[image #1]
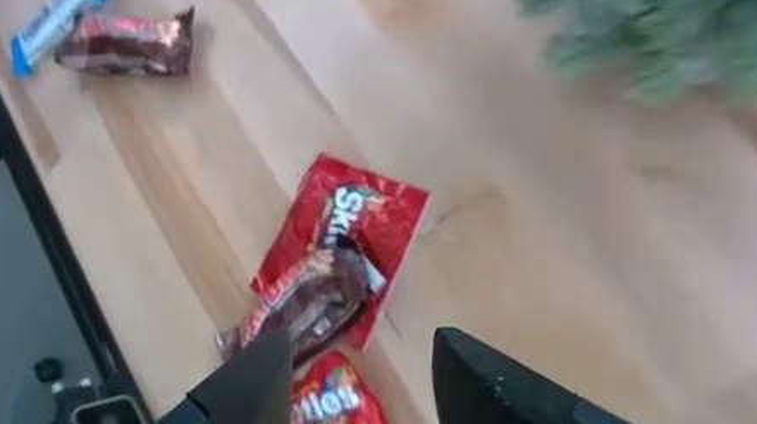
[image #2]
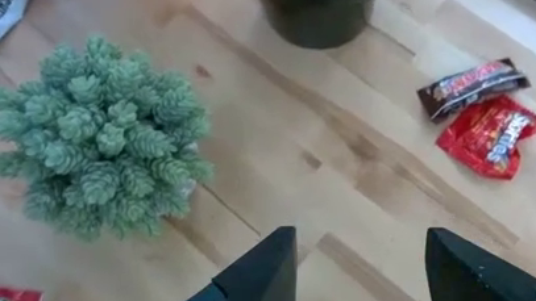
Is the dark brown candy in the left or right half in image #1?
Left

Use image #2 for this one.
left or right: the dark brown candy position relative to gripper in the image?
Right

